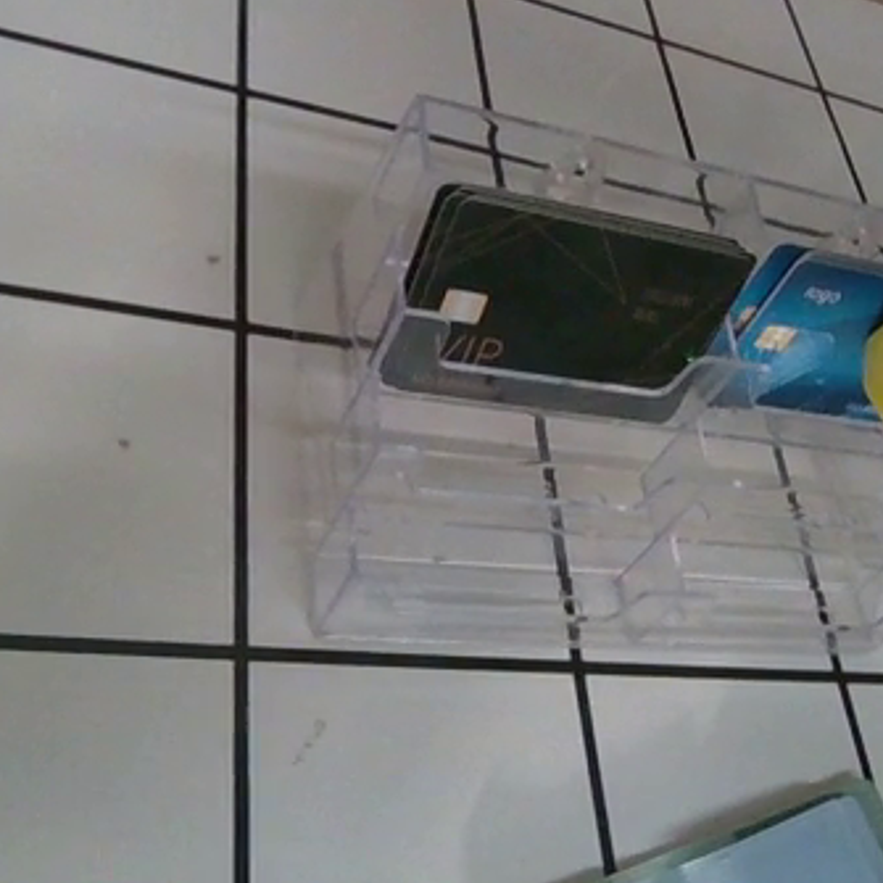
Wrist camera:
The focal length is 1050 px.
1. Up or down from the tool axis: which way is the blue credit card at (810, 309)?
down
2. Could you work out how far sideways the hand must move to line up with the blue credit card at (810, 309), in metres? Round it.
0.11 m right
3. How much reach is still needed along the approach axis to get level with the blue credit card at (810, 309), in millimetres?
196 mm
